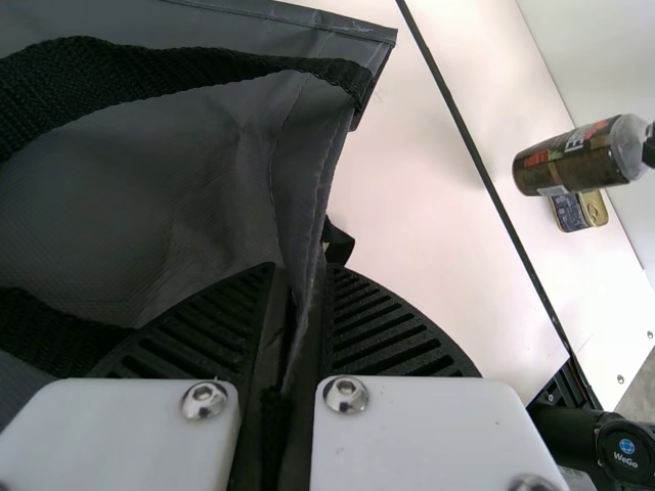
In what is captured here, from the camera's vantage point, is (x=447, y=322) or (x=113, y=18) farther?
(x=447, y=322)

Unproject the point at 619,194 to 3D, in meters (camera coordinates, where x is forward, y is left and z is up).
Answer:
(0.714, -0.528, 0.080)

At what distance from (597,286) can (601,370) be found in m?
0.130

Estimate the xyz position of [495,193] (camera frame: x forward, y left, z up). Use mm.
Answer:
(562, -238, 64)

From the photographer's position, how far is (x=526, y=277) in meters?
0.551

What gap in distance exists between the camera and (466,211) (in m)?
0.521

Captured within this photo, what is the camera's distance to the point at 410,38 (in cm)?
55.5

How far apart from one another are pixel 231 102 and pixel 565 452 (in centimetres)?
48.2

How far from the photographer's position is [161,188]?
0.814 feet

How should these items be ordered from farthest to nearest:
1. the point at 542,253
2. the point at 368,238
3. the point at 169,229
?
the point at 542,253, the point at 368,238, the point at 169,229

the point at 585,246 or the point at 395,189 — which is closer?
the point at 395,189

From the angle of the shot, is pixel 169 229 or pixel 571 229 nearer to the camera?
pixel 169 229

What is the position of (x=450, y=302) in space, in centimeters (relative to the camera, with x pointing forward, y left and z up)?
(47.2, -14.6, -7.4)

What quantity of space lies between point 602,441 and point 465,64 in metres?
0.513

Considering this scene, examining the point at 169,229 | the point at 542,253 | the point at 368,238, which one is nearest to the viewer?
the point at 169,229

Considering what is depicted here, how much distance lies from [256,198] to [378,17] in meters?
0.382

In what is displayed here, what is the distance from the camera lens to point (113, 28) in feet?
0.898

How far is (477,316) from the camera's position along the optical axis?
488 mm

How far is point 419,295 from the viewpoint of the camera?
451mm

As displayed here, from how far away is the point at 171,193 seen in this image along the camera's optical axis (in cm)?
25.1

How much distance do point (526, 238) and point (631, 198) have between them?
0.295 metres

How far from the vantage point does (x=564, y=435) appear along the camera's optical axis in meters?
0.431

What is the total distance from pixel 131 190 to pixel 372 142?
30.1 centimetres
